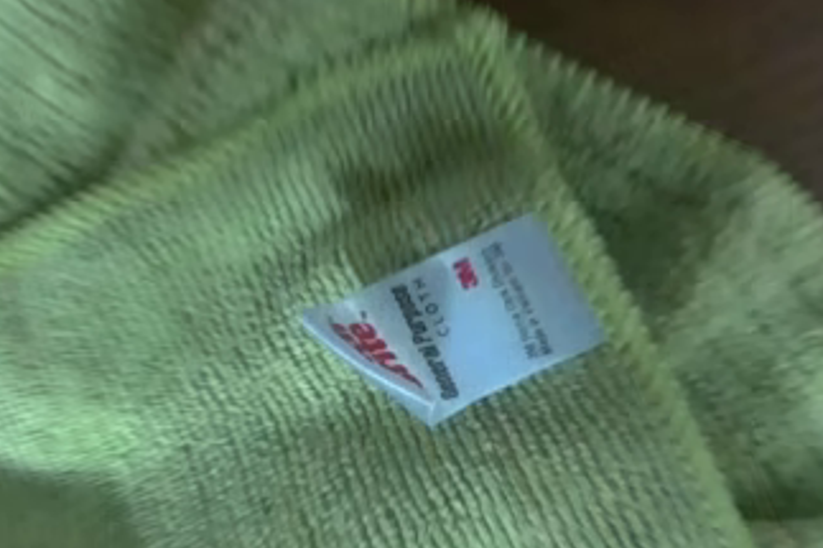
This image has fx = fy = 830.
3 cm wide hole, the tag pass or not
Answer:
yep
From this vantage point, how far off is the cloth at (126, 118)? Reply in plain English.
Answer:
Around 12.4 cm.
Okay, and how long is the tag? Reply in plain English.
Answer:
It's about 3.1 cm long.
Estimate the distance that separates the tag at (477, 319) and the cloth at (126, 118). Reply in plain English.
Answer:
Around 6.0 cm.
